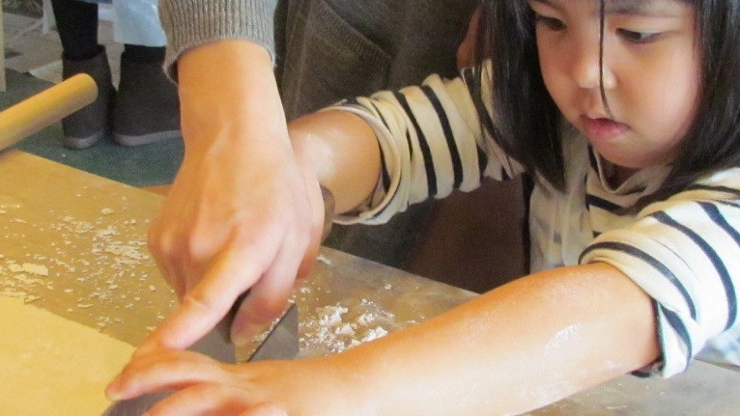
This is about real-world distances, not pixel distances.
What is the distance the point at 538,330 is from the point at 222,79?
267mm

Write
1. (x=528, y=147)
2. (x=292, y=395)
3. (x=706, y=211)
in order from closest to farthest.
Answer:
1. (x=292, y=395)
2. (x=706, y=211)
3. (x=528, y=147)

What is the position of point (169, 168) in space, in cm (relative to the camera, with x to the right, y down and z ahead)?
(-46, -9, 256)

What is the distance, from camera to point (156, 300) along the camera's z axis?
899 millimetres

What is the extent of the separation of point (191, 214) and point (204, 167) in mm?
33

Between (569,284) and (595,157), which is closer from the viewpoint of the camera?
(569,284)

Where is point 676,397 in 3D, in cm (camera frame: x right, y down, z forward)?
(22, 13, 78)

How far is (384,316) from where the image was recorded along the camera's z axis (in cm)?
87

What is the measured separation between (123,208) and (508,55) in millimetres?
376

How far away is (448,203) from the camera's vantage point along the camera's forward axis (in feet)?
3.81

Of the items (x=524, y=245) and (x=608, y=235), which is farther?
(x=524, y=245)

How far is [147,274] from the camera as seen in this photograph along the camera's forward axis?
93 centimetres

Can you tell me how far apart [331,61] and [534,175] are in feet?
0.77

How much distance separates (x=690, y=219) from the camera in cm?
77

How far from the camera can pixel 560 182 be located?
1.00 m

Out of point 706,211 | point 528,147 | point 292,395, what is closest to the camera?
point 292,395

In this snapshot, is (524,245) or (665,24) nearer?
(665,24)

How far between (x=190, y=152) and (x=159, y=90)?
1.96 metres

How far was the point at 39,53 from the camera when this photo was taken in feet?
10.2

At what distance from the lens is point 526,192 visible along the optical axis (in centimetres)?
109

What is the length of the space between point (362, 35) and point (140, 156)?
1.62 meters

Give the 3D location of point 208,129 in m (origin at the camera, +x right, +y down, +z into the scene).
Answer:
(-0.11, -0.05, 0.74)

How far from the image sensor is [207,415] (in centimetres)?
61
